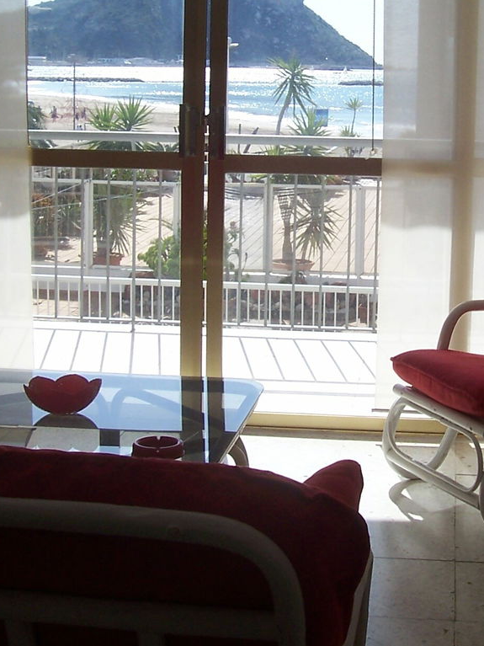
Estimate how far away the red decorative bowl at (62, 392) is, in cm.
329.4
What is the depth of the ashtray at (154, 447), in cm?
296.0
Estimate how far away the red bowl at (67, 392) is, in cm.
329.4
